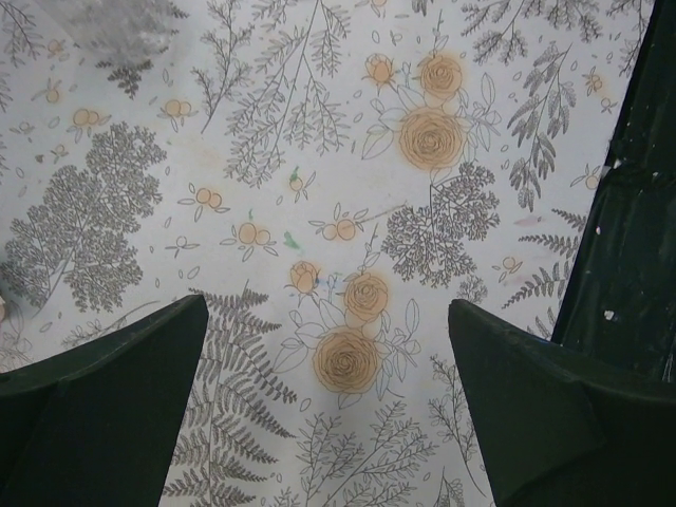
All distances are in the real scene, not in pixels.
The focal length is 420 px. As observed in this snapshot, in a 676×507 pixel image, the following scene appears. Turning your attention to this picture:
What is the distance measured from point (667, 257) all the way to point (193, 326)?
281mm

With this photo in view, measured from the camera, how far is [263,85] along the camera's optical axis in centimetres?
26.3

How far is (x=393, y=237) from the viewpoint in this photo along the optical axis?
25.5 centimetres

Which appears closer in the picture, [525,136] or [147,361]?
[147,361]

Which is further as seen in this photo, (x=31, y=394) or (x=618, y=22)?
(x=618, y=22)

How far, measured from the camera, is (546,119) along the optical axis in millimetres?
258

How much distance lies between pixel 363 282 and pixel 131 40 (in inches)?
8.49

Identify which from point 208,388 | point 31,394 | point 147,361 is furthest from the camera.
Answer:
point 208,388

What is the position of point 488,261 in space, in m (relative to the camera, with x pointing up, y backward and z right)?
(-0.002, -0.253, 0.097)

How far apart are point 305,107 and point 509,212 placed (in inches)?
5.64

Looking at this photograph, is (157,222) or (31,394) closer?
(31,394)

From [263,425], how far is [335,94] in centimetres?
20.9

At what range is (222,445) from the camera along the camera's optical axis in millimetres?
249

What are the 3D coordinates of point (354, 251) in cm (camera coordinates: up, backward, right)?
(0.3, -25.5, 1.5)

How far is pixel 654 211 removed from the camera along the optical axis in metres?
0.256

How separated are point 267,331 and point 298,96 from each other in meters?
0.148

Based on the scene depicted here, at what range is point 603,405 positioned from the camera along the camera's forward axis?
0.212 feet

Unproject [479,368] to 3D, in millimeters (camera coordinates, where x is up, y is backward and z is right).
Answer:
(-32, -120, 43)

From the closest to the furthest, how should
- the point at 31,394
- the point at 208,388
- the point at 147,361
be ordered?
the point at 31,394, the point at 147,361, the point at 208,388

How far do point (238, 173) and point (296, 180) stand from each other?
0.037 meters

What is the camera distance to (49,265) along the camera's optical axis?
10.14 inches

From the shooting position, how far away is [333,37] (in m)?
0.264

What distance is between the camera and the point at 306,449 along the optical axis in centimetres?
24.8
